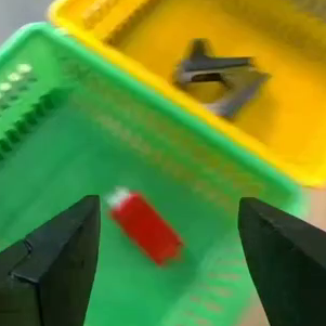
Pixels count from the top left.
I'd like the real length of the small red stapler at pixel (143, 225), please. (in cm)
4.5
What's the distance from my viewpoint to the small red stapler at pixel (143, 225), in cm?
17.0
